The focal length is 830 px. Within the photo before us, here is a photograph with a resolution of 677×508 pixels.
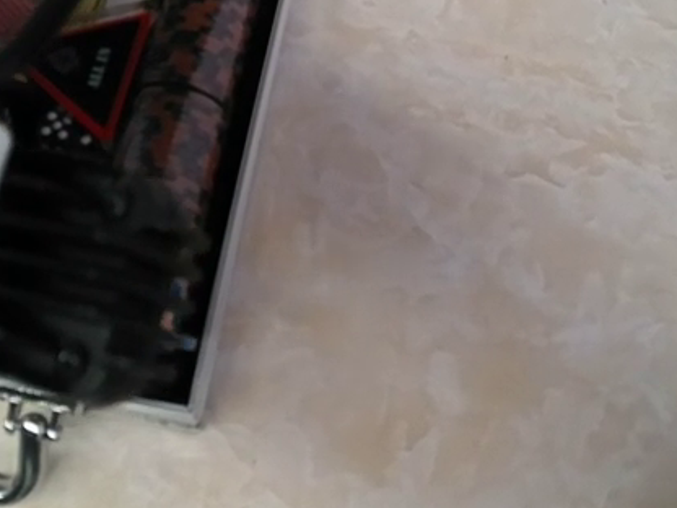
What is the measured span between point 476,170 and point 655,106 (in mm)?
108

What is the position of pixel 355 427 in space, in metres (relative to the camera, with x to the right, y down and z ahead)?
(0.006, 0.066, 0.312)

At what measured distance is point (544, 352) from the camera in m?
0.336

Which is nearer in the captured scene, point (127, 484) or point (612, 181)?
point (127, 484)

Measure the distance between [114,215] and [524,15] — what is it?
1.096 ft

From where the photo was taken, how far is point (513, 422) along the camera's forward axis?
32.3 cm

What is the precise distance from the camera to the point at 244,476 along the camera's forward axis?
29.9cm

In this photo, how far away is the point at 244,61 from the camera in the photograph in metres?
0.326

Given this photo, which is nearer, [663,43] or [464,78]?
[464,78]

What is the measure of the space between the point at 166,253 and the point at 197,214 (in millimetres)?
179

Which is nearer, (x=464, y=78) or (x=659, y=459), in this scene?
(x=659, y=459)

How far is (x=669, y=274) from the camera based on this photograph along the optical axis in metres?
0.358

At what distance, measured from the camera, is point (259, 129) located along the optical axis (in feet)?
1.038

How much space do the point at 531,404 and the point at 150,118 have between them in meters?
0.185

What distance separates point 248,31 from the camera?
32.8cm

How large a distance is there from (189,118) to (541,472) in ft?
0.629

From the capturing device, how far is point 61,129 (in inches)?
12.29

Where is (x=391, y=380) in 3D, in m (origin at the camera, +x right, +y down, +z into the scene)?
(0.020, 0.049, 0.321)

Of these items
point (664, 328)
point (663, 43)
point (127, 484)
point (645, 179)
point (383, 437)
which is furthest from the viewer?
point (663, 43)

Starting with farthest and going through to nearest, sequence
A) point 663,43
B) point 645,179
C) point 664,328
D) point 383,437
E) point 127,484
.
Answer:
point 663,43
point 645,179
point 664,328
point 383,437
point 127,484

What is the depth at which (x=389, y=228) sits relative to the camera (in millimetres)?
344

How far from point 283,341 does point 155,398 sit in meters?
0.063

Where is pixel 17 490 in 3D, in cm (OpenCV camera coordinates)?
(-11.0, 8.2, 27.1)
